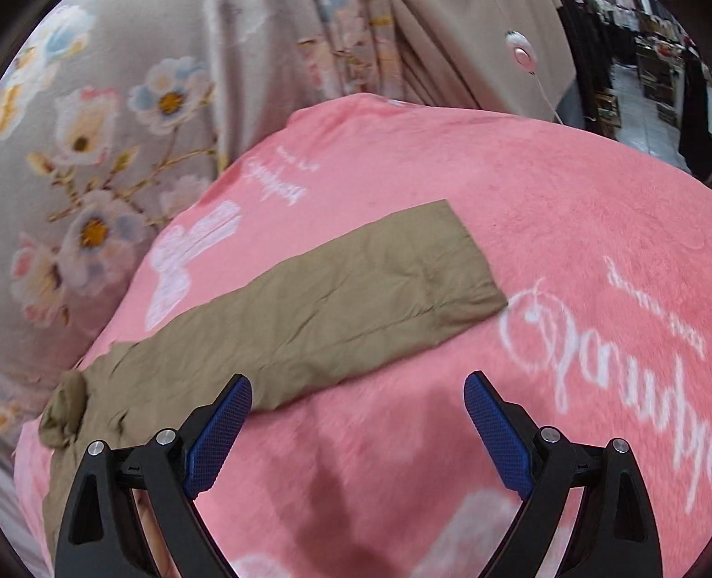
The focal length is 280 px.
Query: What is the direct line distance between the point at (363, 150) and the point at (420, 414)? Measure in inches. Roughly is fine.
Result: 15 inches
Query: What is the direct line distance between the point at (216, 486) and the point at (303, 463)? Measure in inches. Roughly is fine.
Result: 3 inches
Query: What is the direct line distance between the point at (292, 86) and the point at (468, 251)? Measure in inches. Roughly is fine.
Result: 22 inches
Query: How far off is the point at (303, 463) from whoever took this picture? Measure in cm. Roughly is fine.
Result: 14 centimetres
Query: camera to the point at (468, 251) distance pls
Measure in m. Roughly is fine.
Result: 0.18 metres
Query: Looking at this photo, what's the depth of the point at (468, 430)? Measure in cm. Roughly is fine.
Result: 12 centimetres
